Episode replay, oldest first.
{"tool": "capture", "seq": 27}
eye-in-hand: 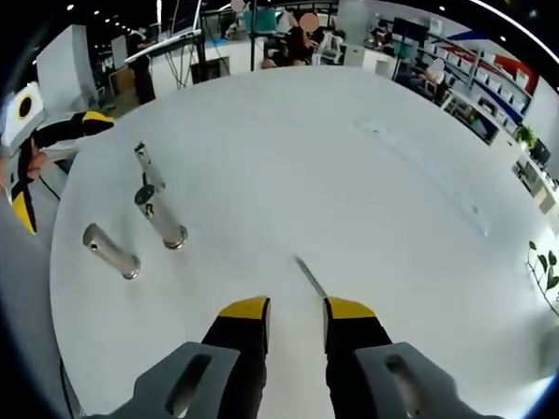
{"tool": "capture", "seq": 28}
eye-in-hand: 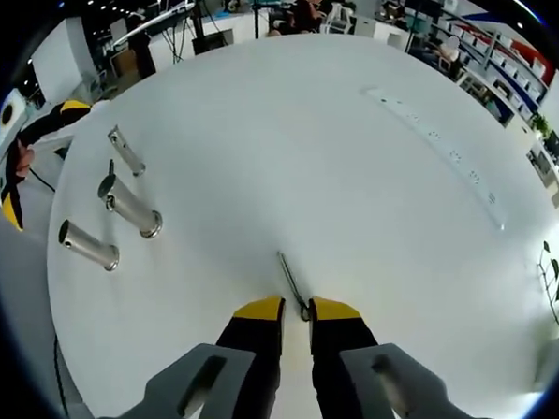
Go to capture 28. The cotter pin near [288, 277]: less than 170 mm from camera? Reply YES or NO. YES
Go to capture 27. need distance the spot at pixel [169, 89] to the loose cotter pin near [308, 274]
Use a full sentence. In the real scene, the spot at pixel [169, 89] and the loose cotter pin near [308, 274] are separated by 2094 mm, point to point.
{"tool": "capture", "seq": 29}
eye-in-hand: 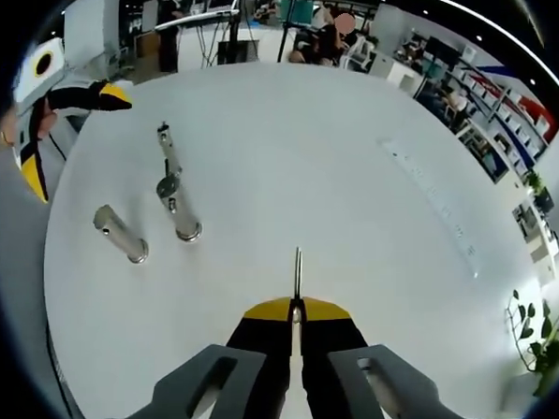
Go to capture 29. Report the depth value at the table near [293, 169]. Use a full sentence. The depth of the table near [293, 169] is 237 mm.
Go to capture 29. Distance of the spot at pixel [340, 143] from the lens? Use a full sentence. The z-distance from the camera to the spot at pixel [340, 143] is 287 mm.
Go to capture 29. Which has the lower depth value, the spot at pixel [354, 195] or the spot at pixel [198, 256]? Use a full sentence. Between the spot at pixel [198, 256] and the spot at pixel [354, 195], the nearer to the camera turns out to be the spot at pixel [198, 256].
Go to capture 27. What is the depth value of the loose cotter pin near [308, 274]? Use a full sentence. The loose cotter pin near [308, 274] lies at roughly 153 mm from the camera.
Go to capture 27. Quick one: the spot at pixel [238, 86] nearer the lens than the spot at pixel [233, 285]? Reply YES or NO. NO
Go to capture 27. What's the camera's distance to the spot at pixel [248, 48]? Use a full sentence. From the look of it, the spot at pixel [248, 48] is 1458 mm from the camera.
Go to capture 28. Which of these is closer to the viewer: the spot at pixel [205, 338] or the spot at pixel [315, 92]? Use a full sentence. Of the spot at pixel [205, 338] and the spot at pixel [315, 92], the camera is closer to the spot at pixel [205, 338].
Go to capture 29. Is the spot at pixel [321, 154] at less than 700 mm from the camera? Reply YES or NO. YES
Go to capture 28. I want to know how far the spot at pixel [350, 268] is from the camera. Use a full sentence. Measured from the camera, the spot at pixel [350, 268] is 131 mm away.
